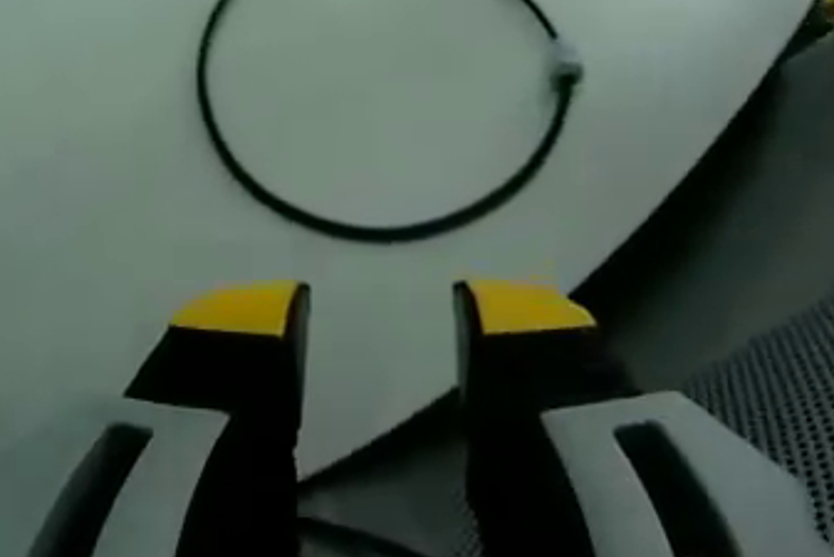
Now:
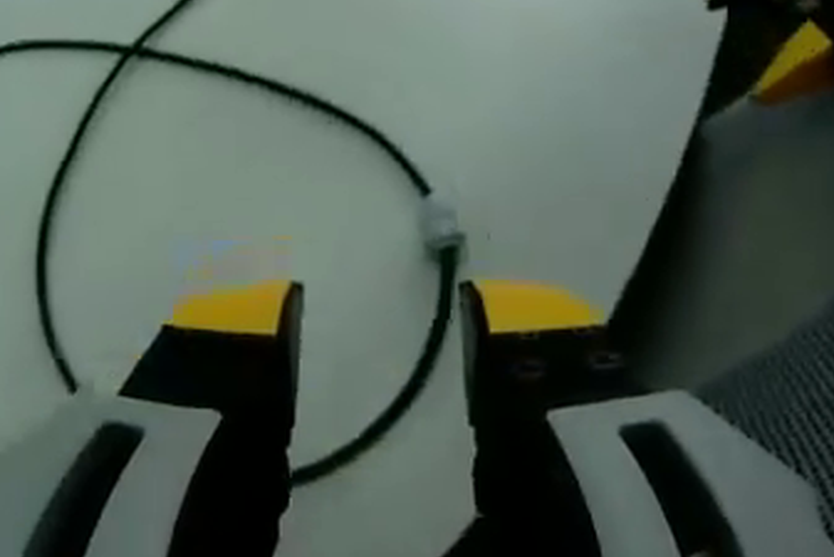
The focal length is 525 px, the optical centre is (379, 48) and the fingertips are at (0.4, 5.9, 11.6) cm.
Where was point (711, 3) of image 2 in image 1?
out of view
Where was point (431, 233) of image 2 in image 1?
[555, 64]
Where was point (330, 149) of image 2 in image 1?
[478, 0]
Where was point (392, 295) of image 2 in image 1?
[511, 110]
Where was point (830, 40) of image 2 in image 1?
out of view
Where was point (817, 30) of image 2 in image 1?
out of view
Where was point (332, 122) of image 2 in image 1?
out of view
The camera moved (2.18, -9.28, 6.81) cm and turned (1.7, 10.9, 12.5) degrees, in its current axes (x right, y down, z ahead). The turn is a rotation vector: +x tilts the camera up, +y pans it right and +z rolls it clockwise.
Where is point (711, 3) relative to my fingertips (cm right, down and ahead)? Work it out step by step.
Same point in image 1: out of view, so can't triangulate
Depth by eye ~ 25.7 cm
Right of the camera ~ 19.0 cm
Down from the camera ~ -2.6 cm
From the fingertips = (right, down, depth) - fingertips = (19.0, -2.6, 25.7) - (0.4, 5.9, 11.6) = (18.6, -8.5, 14.1) cm
If I closed now, would that point be between the fingertips? no
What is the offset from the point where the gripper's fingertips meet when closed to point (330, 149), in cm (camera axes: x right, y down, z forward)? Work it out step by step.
Same point in image 1: (478, 0)
Lens distortion: small
Without the rotation = (478, 0) rotated by (-1.7, -10.9, -12.5) degrees = (367, 7)
Shift in y = 7 - 149 = -142 px
Pixels from centre = 7 - 48 = -41 px
Depth = (focal length * move down - pixels from centre * move ahead) / shift = (525 * (-9.28) - (-41) * 6.81) / (-142) = (-4872 - (-279.21)) / (-142) = -4592.79 / (-142) = 32.3 cm
Right of the camera = (x - centre x) * depth / focal length = (330 - 379) * 32.3 / 525 = -3.0 cm
Down from the camera = (y - centre y) * depth / focal length = (149 - 48) * 32.3 / 525 = 6.2 cm
From the fingertips = (right, down, depth) - fingertips = (-3.0, 6.2, 32.3) - (0.4, 5.9, 11.6) = (-3.4, 0.3, 20.7) cm
If I closed now, would that point be between the fingertips? no
